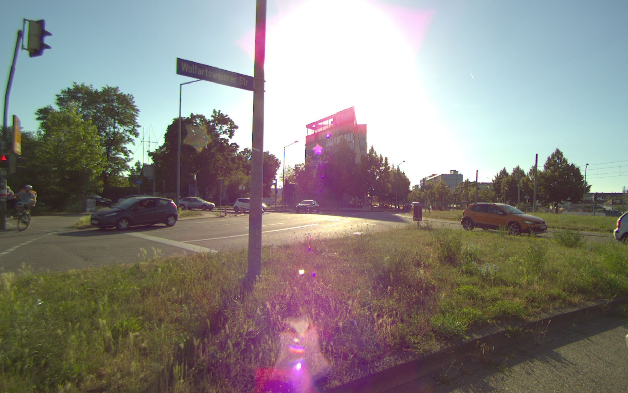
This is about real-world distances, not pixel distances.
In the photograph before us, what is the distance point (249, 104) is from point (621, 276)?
252 inches

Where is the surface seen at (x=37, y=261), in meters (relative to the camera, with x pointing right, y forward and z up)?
(-5.31, 6.49, -1.20)

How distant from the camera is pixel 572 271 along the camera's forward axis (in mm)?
5506

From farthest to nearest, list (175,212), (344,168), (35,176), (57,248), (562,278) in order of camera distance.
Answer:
(344,168) → (35,176) → (175,212) → (57,248) → (562,278)

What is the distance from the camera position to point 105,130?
56778 millimetres

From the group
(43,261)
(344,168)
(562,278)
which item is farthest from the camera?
(344,168)

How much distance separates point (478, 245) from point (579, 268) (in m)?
2.83

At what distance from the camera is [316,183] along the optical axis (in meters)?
64.8

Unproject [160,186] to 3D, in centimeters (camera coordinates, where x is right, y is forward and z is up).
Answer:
(-2383, 5233, 142)

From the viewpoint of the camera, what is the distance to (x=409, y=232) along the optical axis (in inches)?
440

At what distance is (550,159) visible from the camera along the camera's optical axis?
7772 cm

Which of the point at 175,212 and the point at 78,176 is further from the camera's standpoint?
the point at 78,176

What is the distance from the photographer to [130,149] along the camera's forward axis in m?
65.2

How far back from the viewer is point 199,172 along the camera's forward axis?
55.0 m

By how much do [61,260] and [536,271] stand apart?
869 centimetres

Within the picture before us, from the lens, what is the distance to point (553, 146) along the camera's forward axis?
7901 cm

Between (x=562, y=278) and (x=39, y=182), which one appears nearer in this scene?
(x=562, y=278)

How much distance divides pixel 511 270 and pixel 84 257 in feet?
26.4

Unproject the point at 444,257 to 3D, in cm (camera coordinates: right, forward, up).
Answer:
(270, 690, -121)

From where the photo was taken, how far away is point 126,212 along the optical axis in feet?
49.8

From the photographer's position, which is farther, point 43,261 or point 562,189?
point 562,189

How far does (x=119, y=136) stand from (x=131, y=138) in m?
5.98

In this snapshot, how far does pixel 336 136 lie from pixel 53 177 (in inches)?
1914
